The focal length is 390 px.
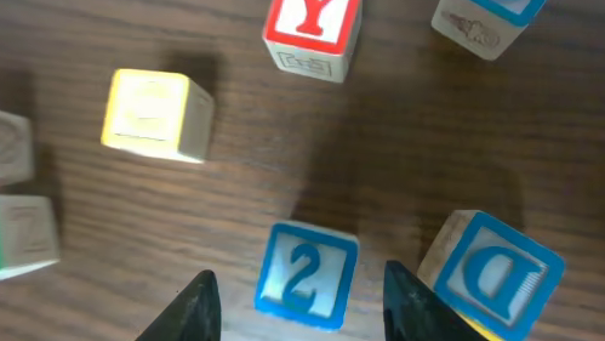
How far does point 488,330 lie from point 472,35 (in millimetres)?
104

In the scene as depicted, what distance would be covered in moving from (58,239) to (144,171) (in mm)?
50

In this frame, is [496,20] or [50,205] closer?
[496,20]

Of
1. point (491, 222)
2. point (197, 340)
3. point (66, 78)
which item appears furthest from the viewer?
point (66, 78)

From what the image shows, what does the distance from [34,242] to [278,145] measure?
109 millimetres

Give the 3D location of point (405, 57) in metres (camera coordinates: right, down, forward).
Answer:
(0.043, -0.047, 0.163)

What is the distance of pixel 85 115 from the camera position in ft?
0.582

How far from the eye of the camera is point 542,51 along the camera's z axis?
6.17 inches

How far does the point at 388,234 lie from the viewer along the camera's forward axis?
0.156m

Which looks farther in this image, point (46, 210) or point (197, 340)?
point (46, 210)

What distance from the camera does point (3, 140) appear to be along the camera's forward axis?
162 mm

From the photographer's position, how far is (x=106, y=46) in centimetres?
18.0

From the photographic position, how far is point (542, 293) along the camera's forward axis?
0.392ft

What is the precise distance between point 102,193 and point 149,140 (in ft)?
0.168

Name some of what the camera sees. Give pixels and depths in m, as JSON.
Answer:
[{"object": "yellow cube", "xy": [155, 114], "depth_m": 0.140}]

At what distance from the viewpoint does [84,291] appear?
0.551 feet

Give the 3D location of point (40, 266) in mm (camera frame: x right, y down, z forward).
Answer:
(-113, 41, 167)

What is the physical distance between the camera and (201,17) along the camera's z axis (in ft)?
0.578
